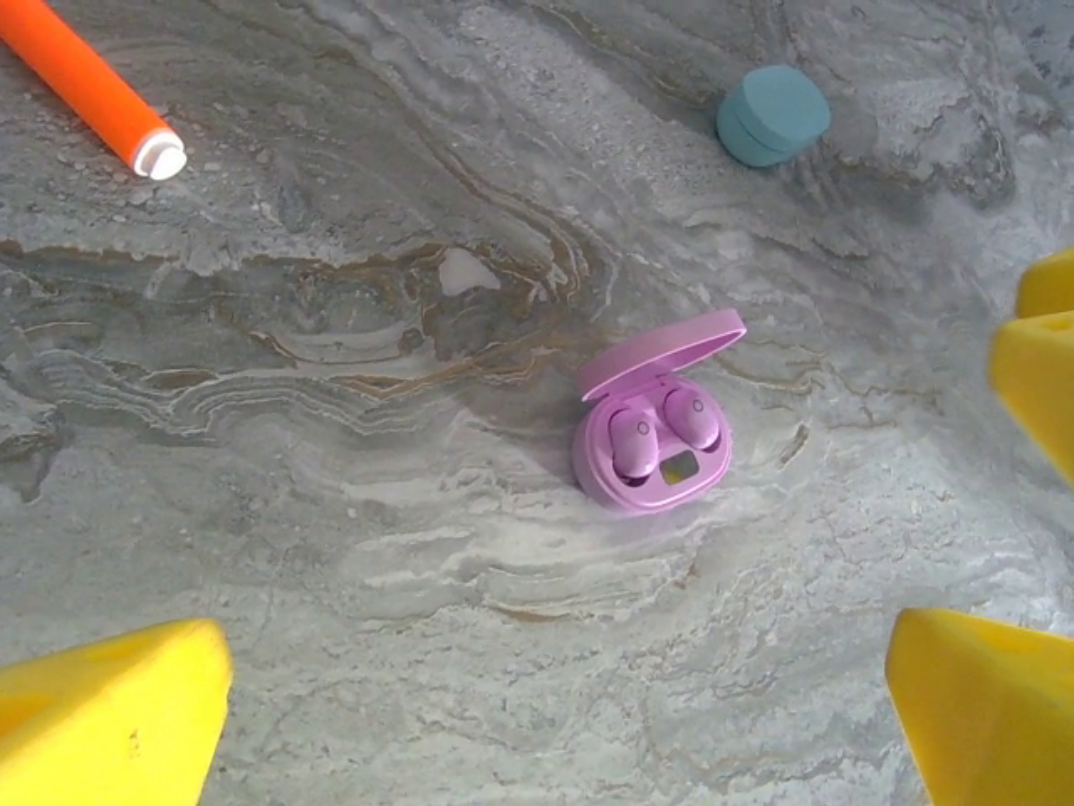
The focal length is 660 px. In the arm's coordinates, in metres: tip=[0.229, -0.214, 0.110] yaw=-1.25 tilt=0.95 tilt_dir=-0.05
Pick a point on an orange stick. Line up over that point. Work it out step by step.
Orange stick: pixel (57, 54)
Where the gripper would land: (388, 671)
Error right in the image ≈ -0.109 m
Error up in the image ≈ 0.151 m
Image right, in the arm's axes = (cos(yaw), sin(yaw)) = (cos(-1.25), sin(-1.25)) = (0.315, -0.949)
Image up, in the arm's axes = (-sin(yaw), cos(yaw)) = (0.949, 0.315)
Move = error right * image right + error up * image up = -0.109 * (0.315, -0.949) + 0.151 * (0.949, 0.315) = (0.109, 0.151) m
Goal = tip + move = (0.229, -0.214) + (0.109, 0.151) = (0.338, -0.063) m
Distance to move = sqrt(0.109^2 + 0.151^2) = 0.186 m
Lined up already (within 0.02 m)? 0.186 >= 0.02, so no
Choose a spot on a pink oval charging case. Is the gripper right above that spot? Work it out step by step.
Pink oval charging case: pixel (631, 378)
Where the gripper would land: (388, 671)
Error right in the image ≈ 0.060 m
Error up in the image ≈ 0.084 m
Image right, in the arm's axes = (cos(yaw), sin(yaw)) = (cos(-1.25), sin(-1.25)) = (0.315, -0.949)
Image up, in the arm's axes = (-sin(yaw), cos(yaw)) = (0.949, 0.315)
Move = error right * image right + error up * image up = 0.060 * (0.315, -0.949) + 0.084 * (0.949, 0.315) = (0.099, -0.030) m
Goal = tip + move = (0.229, -0.214) + (0.099, -0.030) = (0.328, -0.244) m
Distance to move = sqrt(0.099^2 + (-0.030)^2) = 0.103 m
Lined up (within 0.02 m)? 0.103 >= 0.02, so no
